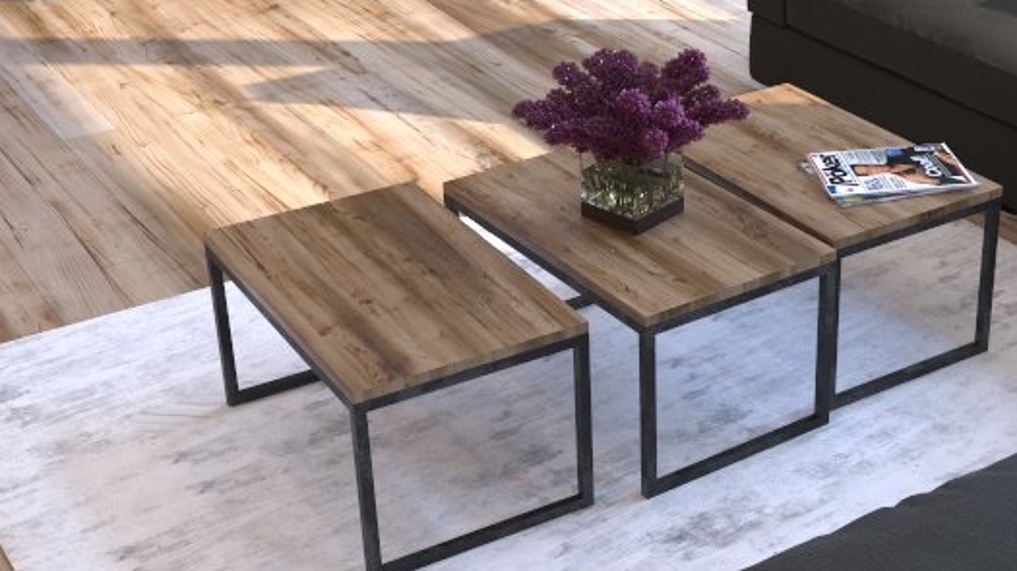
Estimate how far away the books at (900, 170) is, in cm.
320.6
